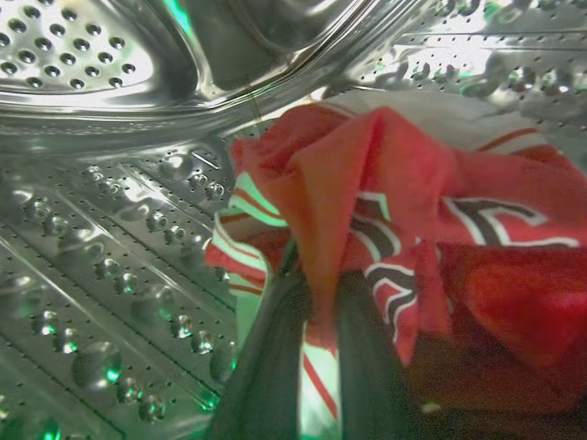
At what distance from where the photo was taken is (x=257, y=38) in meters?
0.26

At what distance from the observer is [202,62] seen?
0.876 ft

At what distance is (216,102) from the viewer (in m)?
0.29

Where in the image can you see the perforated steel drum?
[59, 214]

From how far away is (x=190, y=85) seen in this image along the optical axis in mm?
279

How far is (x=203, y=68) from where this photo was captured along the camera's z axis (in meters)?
0.27

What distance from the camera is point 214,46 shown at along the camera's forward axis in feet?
0.84

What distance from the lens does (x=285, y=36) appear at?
260 mm
